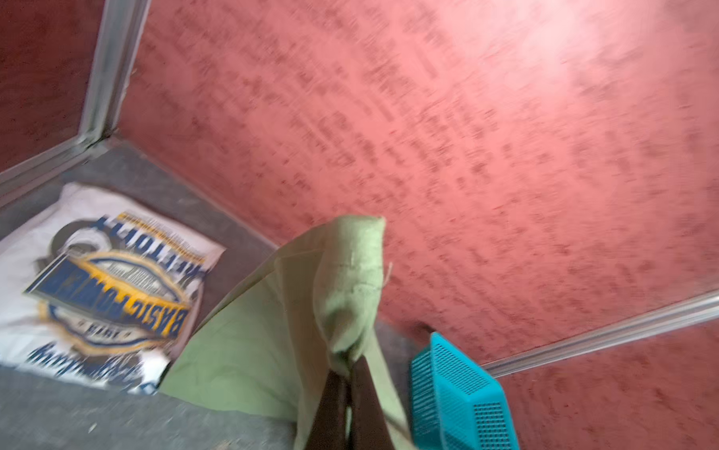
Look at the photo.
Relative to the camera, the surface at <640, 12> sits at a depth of 13.5 inches.
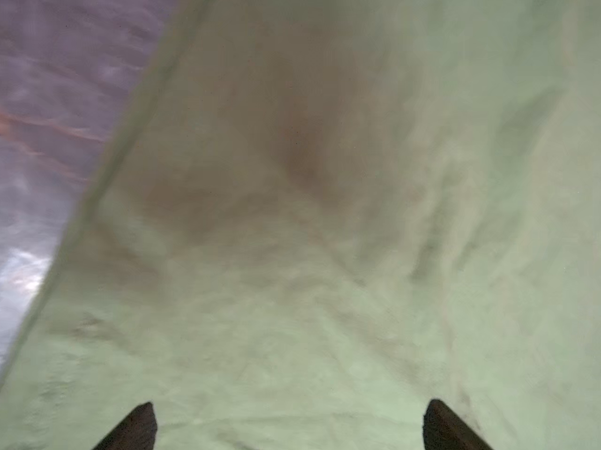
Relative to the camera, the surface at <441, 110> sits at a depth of 6.6 inches.
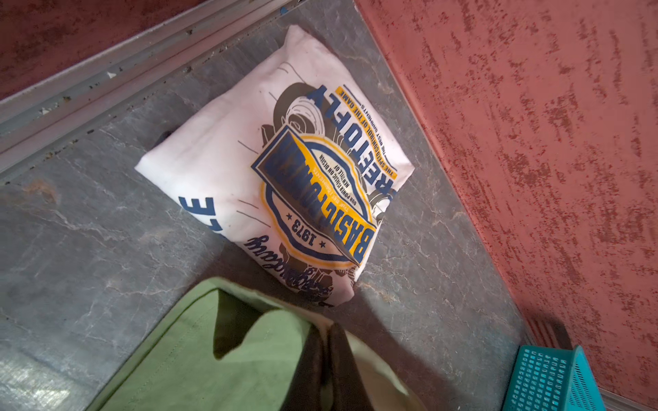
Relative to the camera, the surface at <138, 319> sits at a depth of 7.8 inches.
